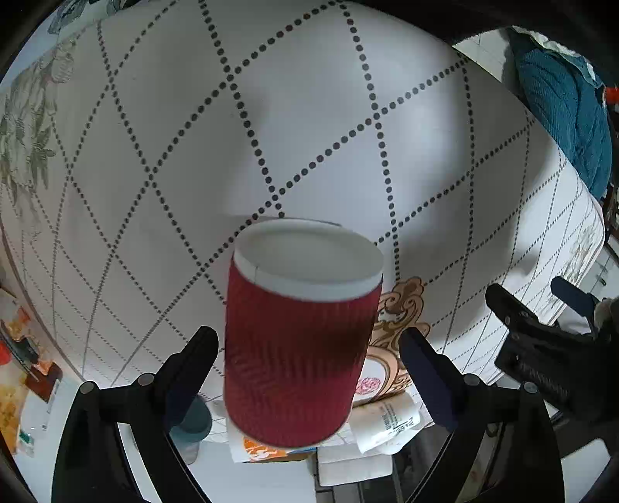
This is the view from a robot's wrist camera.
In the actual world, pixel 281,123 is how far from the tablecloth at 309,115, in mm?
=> 13 millimetres
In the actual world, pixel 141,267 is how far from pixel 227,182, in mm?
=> 83 millimetres
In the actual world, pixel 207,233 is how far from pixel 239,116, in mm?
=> 63 millimetres
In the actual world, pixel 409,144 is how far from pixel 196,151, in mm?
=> 100 millimetres
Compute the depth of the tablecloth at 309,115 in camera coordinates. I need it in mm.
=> 88 millimetres
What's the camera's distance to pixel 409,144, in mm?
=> 98 millimetres
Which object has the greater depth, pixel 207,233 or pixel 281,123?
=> pixel 207,233
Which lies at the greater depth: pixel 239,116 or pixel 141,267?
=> pixel 141,267
